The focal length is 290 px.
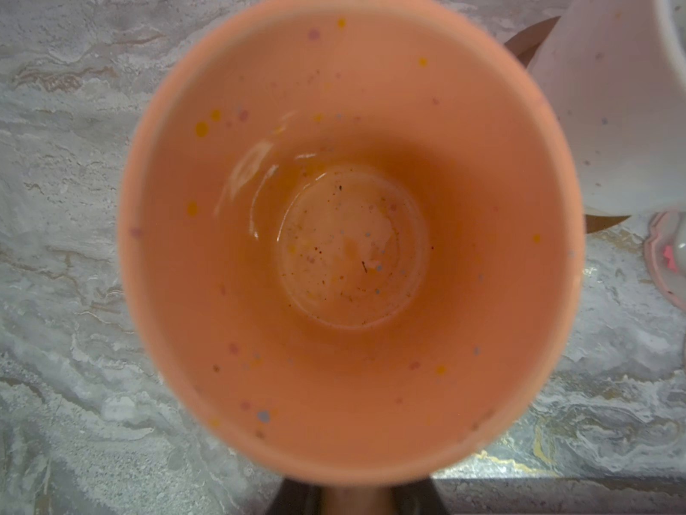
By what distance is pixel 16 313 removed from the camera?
8.23 inches

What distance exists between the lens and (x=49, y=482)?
20.7 cm

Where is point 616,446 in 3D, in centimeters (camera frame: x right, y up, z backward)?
(15.4, -9.9, -15.5)

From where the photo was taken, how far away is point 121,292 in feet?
0.649

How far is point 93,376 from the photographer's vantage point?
0.662 ft

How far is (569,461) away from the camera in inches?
6.27

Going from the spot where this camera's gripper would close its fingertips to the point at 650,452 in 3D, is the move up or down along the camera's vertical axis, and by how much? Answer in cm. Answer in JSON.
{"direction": "down", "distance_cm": 5.2}

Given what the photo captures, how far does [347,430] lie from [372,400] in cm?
1.3

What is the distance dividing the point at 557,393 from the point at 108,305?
283mm

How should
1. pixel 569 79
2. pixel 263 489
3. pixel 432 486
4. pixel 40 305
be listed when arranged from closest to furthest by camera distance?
1. pixel 432 486
2. pixel 569 79
3. pixel 263 489
4. pixel 40 305

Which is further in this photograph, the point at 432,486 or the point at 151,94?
the point at 151,94

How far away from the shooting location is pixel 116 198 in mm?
197

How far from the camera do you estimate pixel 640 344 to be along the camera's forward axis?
0.153 m

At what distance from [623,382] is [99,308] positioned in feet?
1.059

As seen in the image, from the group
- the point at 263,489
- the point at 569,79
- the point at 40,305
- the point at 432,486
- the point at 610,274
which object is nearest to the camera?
the point at 432,486

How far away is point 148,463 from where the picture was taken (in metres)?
0.197

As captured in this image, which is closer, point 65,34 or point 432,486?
point 432,486

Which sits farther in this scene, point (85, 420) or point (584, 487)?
point (85, 420)

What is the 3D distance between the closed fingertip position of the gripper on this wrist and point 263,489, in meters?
0.136

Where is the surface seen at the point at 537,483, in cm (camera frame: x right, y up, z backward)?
(11.2, -12.1, -16.2)

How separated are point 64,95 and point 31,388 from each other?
0.610 feet

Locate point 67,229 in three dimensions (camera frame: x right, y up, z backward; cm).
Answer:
(-18.3, 1.7, -20.3)

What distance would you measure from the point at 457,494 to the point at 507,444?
0.040m

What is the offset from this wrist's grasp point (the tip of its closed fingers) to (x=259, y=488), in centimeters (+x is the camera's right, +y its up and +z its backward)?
(-5.6, -8.6, -9.1)

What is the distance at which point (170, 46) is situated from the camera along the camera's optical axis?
7.52 inches

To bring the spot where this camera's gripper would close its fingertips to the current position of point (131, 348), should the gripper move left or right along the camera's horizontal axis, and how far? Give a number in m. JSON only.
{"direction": "left", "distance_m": 0.142}

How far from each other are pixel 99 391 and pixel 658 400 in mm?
339
